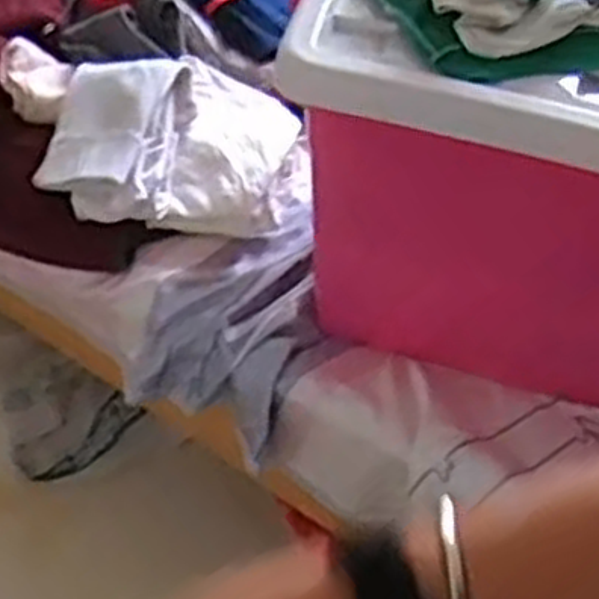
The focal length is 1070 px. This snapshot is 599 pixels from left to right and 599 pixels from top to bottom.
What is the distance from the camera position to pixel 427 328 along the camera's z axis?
1.124 meters

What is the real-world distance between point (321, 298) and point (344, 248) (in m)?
0.101

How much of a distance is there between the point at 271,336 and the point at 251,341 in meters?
0.022

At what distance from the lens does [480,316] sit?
108.6cm

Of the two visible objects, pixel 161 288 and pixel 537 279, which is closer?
pixel 537 279

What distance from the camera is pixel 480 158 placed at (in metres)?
0.911

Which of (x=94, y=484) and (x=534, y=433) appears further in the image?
(x=94, y=484)

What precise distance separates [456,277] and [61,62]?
586 millimetres

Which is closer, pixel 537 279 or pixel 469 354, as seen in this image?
pixel 537 279

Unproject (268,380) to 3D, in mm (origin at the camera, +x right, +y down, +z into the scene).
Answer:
(-31, 85, 1141)

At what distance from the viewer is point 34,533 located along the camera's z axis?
5.187ft

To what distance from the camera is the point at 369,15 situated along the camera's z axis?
980mm

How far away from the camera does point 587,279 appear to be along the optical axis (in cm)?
99.7

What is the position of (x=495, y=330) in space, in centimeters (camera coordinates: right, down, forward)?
(20.3, 3.2, 109.3)

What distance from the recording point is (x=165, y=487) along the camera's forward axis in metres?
1.594

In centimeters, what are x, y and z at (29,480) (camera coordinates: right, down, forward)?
(-37.6, 25.3, 156.5)

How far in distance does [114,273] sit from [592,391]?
53.8 centimetres

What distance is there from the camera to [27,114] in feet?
4.095

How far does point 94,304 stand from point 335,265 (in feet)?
1.026

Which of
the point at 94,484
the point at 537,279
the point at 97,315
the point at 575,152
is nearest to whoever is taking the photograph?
the point at 575,152

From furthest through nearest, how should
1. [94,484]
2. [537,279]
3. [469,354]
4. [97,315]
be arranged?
[94,484], [97,315], [469,354], [537,279]

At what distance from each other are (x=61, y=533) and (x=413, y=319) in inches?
28.34

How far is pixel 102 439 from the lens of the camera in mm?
1584
